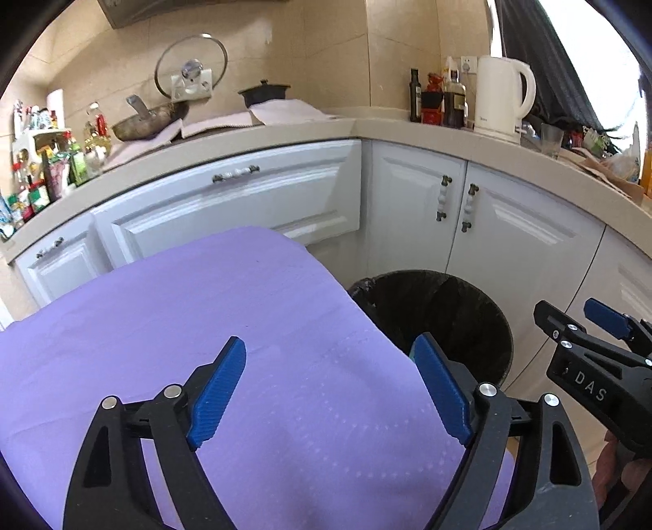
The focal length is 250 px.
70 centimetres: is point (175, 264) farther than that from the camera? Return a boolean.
False
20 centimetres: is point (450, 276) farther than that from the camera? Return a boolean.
True
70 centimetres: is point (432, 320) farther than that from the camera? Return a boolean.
False
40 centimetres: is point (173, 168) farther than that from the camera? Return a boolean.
True
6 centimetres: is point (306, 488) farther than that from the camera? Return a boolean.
True
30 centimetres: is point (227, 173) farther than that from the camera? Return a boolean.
True
